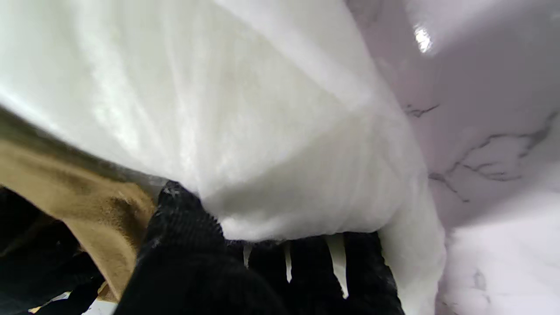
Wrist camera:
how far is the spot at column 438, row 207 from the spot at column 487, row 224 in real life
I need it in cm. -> 2.2
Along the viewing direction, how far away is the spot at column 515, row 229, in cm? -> 11.2
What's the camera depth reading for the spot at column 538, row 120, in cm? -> 9.0
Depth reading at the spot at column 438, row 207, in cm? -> 12.7
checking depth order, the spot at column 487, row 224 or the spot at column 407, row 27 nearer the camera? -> spot at column 407, row 27
